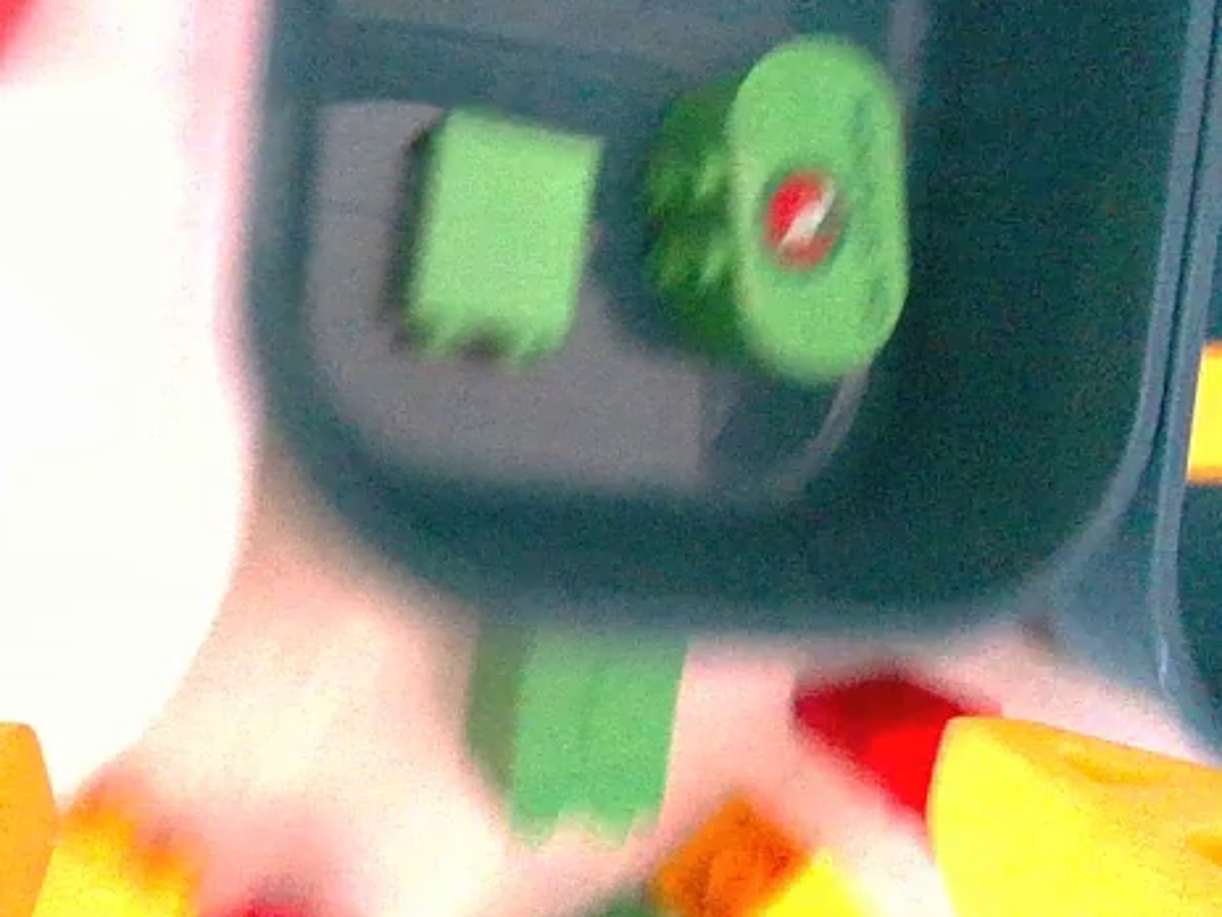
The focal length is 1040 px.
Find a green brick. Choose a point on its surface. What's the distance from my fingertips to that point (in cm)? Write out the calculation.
Where the fingertips would meet: pixel (488, 776), depth: about 9.3 cm
Green brick: pixel (499, 233), depth: about 19.6 cm
Forward = object depth - fingertip depth = 19.6 - 9.3 = 10.3 cm
Right of the fingertips: about 0.3 cm
Down from the fingertips: about -6.4 cm
Distance = sqrt(forward^2 + right^2 + down^2) = sqrt(10.3^2 + 0.3^2 + (-6.4)^2) = 12.1 cm
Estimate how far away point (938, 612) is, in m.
0.174
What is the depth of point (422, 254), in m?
0.193
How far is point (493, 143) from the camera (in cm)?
19.5
